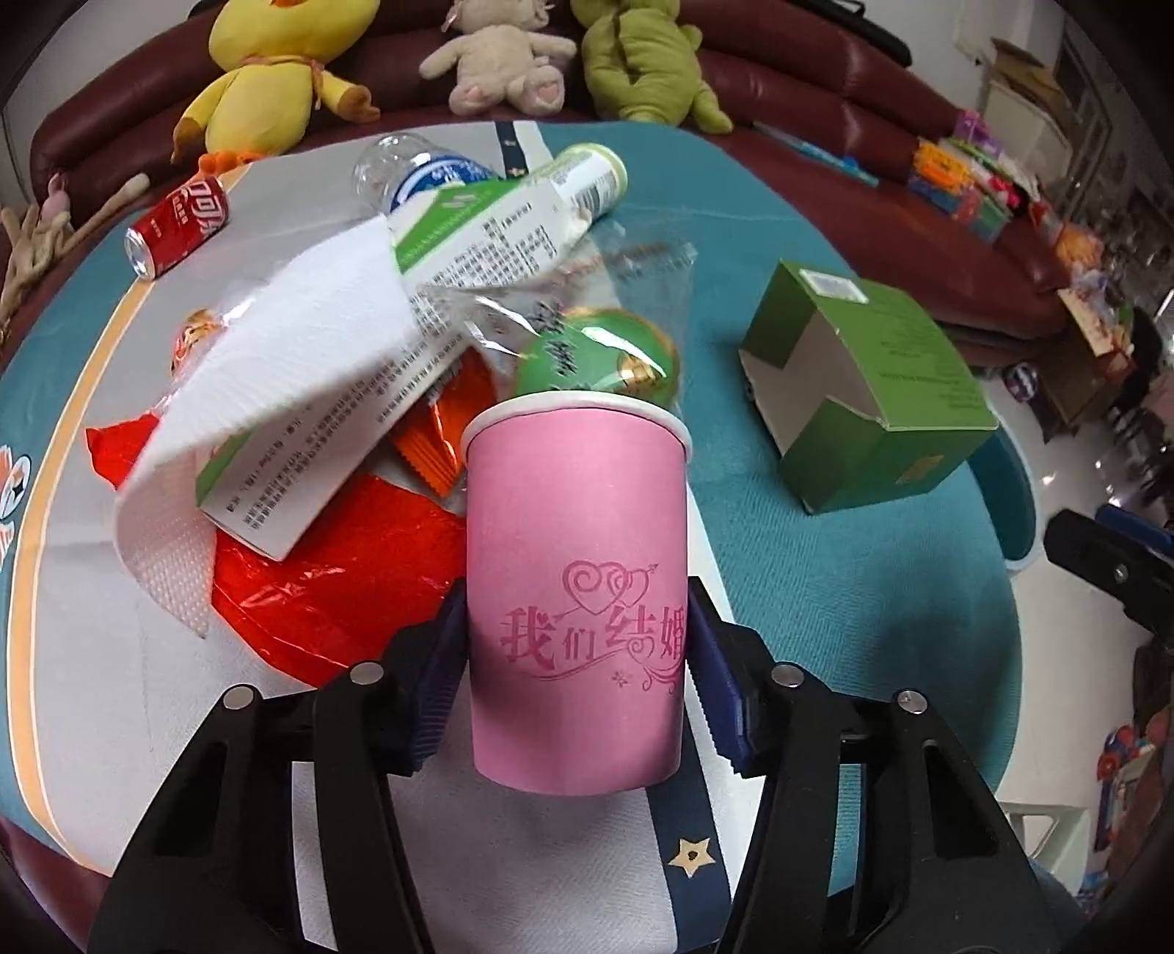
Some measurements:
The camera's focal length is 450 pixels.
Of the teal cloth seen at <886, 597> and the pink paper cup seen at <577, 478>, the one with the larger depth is the teal cloth.
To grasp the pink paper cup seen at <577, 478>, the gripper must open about 5.0 centimeters.
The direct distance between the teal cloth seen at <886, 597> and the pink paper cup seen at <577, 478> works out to 16.1 centimeters.
